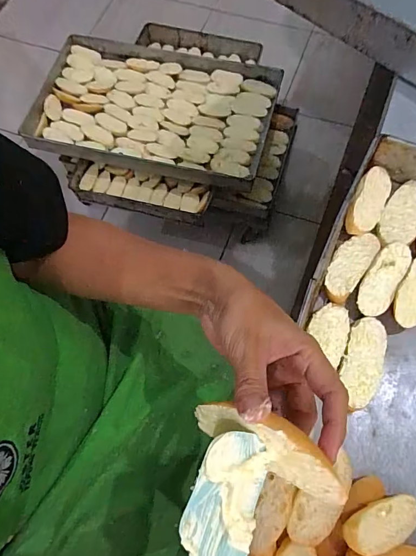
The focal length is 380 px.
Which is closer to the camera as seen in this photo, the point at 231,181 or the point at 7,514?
the point at 7,514

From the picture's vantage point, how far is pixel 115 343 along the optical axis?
1.337ft

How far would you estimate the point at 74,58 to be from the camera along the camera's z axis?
3.820 feet

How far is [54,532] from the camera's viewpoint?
1.045ft

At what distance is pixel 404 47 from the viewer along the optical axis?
53.8cm

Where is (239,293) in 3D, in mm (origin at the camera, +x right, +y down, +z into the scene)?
(21, 12, 263)

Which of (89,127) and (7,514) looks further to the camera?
(89,127)

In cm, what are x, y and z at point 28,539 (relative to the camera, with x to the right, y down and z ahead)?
(-15.7, 22.8, 30.8)

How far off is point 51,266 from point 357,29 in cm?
53.4

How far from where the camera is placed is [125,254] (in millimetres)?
323

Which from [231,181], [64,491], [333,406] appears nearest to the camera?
[333,406]

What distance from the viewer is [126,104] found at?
109.0cm

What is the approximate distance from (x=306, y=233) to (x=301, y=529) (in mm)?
1001

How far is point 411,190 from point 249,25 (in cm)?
143.0

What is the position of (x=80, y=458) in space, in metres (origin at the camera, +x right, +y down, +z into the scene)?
(-0.115, 0.163, 0.327)

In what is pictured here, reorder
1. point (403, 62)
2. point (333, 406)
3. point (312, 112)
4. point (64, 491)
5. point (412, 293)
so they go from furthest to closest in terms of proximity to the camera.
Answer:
point (312, 112) > point (403, 62) > point (412, 293) > point (64, 491) > point (333, 406)

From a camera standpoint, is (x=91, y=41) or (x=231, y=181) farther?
(x=91, y=41)

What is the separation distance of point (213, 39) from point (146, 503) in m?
1.279

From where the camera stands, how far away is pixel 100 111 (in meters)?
1.081

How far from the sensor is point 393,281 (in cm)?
42.8

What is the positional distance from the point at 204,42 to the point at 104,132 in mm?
447

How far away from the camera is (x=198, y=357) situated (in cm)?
42.9

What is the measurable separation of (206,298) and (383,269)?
249 mm
